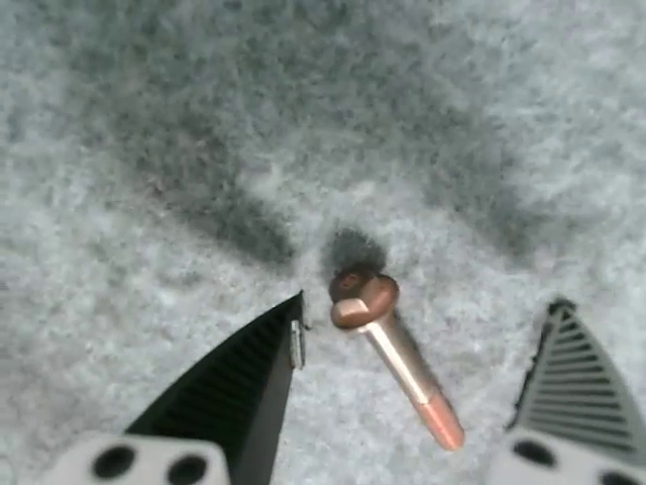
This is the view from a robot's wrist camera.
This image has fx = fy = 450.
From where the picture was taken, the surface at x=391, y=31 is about 105 millimeters away.
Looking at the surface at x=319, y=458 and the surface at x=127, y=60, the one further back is the surface at x=319, y=458.
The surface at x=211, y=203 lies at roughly 122 millimeters from the camera.
